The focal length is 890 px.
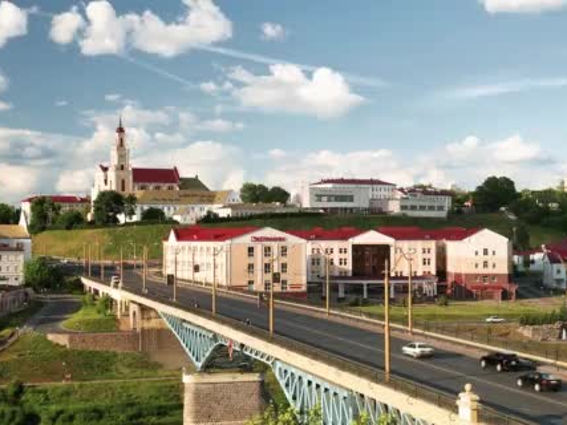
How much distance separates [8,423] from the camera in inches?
2628

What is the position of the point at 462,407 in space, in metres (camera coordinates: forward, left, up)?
(26.01, -5.24, -5.69)

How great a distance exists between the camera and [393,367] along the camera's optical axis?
128 ft

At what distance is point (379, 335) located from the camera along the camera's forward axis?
51.0 meters

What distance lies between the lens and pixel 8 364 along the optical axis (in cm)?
7830

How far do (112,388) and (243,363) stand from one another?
778 inches

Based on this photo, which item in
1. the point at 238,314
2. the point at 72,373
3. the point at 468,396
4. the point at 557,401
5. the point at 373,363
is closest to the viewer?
the point at 468,396

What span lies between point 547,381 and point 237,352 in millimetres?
27457

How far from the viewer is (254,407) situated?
53410 mm

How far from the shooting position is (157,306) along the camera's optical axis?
7030 cm

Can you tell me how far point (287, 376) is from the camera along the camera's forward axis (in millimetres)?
42450

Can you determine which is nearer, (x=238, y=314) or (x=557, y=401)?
(x=557, y=401)

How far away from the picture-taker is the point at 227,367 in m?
57.0

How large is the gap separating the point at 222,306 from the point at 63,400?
1477 cm

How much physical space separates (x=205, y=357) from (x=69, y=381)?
2257cm

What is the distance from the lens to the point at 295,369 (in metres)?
40.2

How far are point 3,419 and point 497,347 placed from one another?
131 ft

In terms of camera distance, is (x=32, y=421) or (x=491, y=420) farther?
(x=32, y=421)

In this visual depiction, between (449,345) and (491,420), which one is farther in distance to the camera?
(449,345)

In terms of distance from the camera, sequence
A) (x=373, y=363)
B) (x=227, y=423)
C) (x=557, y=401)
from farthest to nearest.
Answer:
(x=227, y=423) → (x=373, y=363) → (x=557, y=401)

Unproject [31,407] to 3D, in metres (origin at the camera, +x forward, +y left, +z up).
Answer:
(69.21, 19.83, -15.31)

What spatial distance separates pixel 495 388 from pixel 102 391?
44.1 meters

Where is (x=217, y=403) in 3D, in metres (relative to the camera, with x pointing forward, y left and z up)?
(53.95, 4.05, -11.63)
